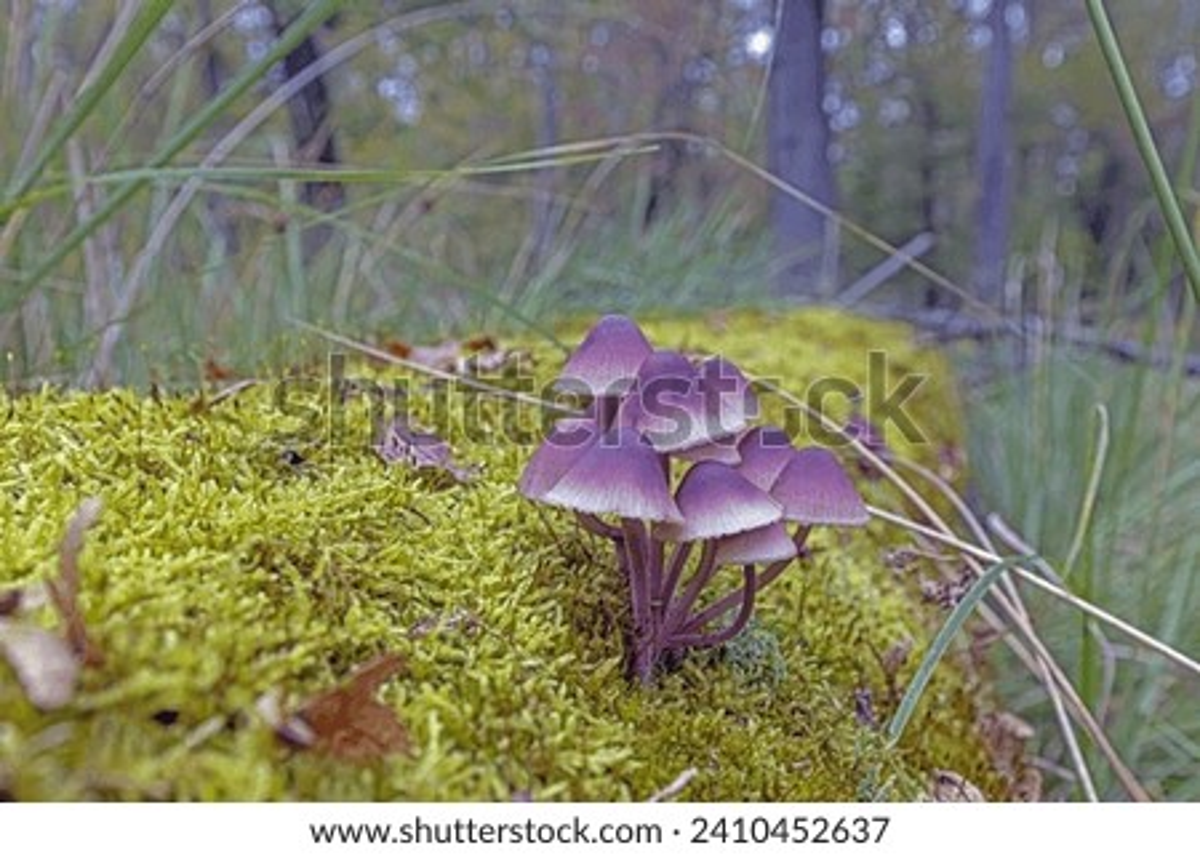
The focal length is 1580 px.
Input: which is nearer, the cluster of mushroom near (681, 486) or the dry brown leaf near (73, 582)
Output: the dry brown leaf
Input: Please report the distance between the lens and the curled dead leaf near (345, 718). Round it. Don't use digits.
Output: thirty-two centimetres
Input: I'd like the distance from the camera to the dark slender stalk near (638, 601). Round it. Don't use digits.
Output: thirty-nine centimetres
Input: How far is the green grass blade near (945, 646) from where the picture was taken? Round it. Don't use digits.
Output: thirty-seven centimetres
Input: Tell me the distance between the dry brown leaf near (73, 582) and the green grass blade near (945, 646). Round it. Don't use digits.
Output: nineteen centimetres
